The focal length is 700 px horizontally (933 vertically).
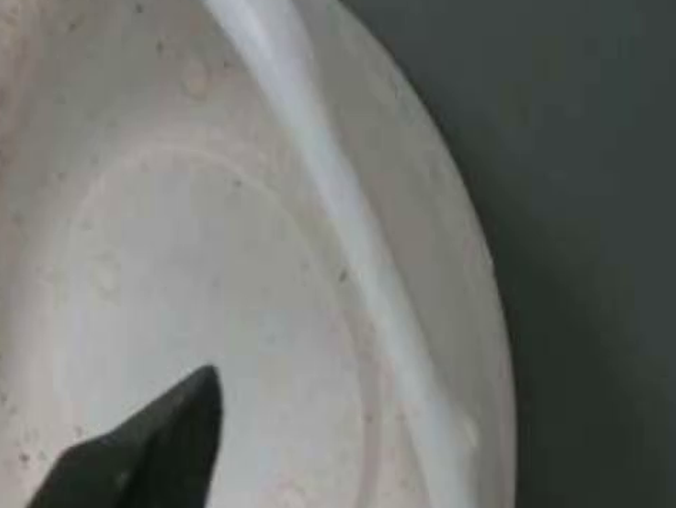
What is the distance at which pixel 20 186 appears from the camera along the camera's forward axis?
18.7cm

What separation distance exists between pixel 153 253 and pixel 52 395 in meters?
0.05

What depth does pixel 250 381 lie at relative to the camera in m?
0.17

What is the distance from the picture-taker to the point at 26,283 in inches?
7.62

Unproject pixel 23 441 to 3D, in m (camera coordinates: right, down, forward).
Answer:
(-0.089, 0.040, 0.201)

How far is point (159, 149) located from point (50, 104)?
3.0 cm

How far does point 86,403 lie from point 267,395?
0.05m

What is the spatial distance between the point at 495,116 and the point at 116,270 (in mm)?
101

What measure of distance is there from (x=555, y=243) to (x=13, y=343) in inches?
5.87

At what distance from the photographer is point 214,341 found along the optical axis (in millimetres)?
175

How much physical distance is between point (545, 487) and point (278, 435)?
7.5 centimetres

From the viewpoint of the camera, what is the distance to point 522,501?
0.19 m

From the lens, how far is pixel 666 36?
0.509 ft

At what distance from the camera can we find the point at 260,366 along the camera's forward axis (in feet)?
0.57

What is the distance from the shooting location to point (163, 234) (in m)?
0.18

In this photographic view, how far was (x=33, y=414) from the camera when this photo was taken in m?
0.20

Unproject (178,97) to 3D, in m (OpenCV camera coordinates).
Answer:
(-0.037, -0.027, 0.169)

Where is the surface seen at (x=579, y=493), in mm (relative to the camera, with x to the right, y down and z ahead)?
(66, 49, 183)
